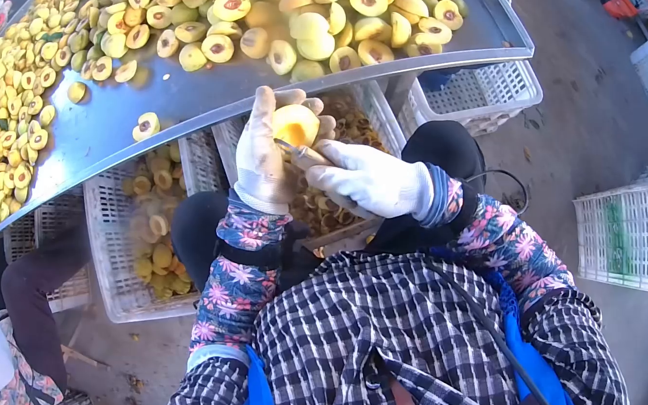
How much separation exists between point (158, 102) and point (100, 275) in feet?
1.547

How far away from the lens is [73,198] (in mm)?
853

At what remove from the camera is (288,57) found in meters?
0.426

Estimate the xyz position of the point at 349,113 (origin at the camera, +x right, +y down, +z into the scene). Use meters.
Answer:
(0.066, -0.223, 0.727)

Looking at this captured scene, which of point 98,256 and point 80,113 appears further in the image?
point 98,256

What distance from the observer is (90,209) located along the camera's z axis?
2.017 ft

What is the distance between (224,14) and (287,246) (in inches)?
15.84

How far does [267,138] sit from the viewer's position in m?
0.286

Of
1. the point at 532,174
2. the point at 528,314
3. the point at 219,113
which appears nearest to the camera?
the point at 528,314

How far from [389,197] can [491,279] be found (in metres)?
0.153

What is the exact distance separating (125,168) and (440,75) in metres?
1.000

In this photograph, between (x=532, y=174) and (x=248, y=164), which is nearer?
(x=248, y=164)

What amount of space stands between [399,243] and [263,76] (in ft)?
1.192

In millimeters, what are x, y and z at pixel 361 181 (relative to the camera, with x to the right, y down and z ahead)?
(35, -19, 277)

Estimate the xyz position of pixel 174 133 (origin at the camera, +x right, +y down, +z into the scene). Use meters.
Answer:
(-0.242, -0.116, 0.435)

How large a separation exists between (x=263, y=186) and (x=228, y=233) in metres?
0.063

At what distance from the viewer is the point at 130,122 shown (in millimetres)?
488

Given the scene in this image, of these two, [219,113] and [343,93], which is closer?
[219,113]

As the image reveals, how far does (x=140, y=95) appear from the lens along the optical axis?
19.51 inches

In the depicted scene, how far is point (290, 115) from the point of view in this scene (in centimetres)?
30.1

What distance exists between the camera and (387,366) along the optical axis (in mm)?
195

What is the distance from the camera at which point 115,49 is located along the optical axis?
1.566ft

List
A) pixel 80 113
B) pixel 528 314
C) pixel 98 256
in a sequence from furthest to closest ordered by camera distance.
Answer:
pixel 98 256 > pixel 80 113 > pixel 528 314
